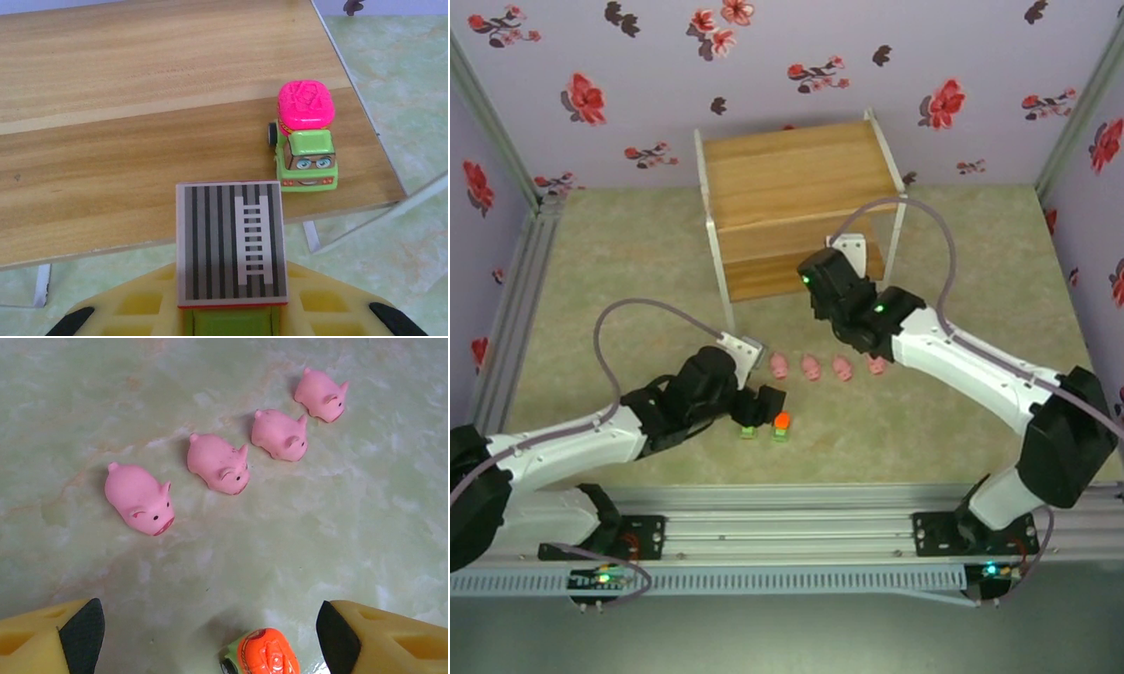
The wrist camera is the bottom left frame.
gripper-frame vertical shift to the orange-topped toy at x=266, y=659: down: 6.6 cm
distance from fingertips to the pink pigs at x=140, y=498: 9.4 cm
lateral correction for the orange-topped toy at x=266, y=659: right: 2.7 cm
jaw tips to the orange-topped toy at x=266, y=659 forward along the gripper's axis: 2.2 cm
